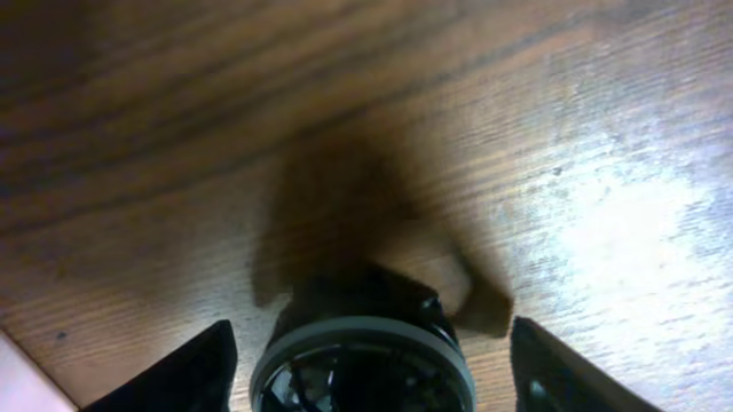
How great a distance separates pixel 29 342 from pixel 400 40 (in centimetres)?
14.0

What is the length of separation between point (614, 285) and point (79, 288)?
5.71 inches

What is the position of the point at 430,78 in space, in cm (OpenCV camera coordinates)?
(1.4, -2.6, 7.7)

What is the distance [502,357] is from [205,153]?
0.096 meters

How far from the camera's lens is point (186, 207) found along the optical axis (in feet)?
0.303

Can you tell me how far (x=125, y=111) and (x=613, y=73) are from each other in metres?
0.105

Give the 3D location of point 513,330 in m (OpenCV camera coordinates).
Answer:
(0.039, 0.032, 0.095)

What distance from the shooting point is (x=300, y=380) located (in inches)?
2.57

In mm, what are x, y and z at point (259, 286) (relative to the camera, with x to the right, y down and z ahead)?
(-28, 22, 100)

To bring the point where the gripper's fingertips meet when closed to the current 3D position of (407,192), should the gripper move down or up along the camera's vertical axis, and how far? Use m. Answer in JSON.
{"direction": "up", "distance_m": 0.038}

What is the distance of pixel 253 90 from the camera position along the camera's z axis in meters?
0.080

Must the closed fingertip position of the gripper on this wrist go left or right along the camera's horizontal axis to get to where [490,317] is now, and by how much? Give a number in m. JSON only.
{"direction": "right", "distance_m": 0.035}

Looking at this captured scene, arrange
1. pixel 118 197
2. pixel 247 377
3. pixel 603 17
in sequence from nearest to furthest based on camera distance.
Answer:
pixel 603 17 → pixel 118 197 → pixel 247 377

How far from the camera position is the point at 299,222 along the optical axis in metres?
0.092

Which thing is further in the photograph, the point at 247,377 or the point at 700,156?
the point at 247,377

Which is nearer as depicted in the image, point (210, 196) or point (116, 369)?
point (210, 196)

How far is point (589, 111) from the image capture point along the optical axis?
0.078m

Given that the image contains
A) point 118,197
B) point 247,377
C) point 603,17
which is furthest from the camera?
point 247,377

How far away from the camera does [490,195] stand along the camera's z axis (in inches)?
3.39

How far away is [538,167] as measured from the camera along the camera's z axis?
83 millimetres

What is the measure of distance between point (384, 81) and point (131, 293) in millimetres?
90

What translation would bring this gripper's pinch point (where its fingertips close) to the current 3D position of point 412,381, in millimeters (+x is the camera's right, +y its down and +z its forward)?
(10, 1, -20)

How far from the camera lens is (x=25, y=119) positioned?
0.281ft

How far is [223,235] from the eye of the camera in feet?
0.311

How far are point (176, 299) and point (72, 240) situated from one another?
0.031 meters

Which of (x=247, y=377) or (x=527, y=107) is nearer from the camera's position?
(x=527, y=107)

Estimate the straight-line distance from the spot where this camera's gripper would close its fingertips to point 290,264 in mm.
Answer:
27
